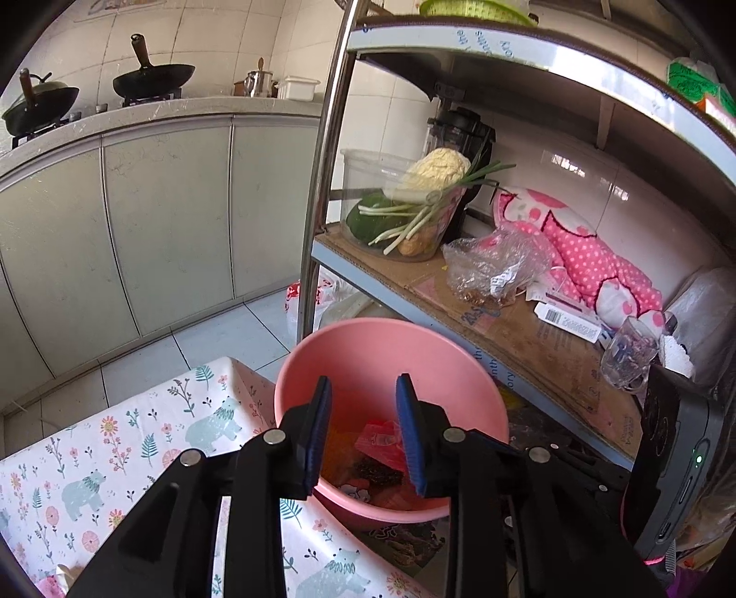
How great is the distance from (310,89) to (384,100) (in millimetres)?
244

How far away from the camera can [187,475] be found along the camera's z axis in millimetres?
56

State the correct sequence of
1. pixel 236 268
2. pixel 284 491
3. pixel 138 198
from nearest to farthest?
pixel 284 491
pixel 138 198
pixel 236 268

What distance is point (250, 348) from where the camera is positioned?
0.914 m

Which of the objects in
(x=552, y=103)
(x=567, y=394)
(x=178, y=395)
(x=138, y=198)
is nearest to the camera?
(x=178, y=395)

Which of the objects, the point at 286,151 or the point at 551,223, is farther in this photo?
the point at 286,151

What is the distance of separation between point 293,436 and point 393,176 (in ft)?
1.252

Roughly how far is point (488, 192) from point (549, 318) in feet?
1.191

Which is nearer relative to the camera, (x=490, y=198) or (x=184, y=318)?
(x=490, y=198)

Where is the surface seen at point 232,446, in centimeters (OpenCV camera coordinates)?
(-11.7, 11.7, 20.8)

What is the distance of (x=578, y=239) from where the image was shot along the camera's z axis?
429 millimetres

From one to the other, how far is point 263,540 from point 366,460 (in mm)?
360

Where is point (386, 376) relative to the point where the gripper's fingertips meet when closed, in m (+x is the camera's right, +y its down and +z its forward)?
(0.026, 0.049, 0.235)

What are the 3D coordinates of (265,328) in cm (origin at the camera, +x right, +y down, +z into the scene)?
(-37.5, 5.6, 100.1)

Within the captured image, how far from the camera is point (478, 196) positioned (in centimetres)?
62.8

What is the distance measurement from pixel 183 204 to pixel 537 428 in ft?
3.536

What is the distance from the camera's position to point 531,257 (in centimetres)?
32.5

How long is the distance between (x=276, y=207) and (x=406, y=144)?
1.630 ft

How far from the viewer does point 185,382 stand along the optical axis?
23.4 cm

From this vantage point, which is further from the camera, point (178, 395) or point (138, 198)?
point (138, 198)

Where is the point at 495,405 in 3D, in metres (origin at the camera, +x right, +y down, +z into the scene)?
(0.134, 0.097, 0.264)

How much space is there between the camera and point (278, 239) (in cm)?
101.3

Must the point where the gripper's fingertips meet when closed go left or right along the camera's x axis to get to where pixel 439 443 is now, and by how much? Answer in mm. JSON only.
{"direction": "right", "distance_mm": 22}

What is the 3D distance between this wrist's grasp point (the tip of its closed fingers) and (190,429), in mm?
193

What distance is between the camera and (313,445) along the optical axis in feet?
0.258

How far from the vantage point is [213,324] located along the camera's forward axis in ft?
3.136

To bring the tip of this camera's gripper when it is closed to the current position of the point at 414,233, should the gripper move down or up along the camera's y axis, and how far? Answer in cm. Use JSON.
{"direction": "up", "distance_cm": 16.1}
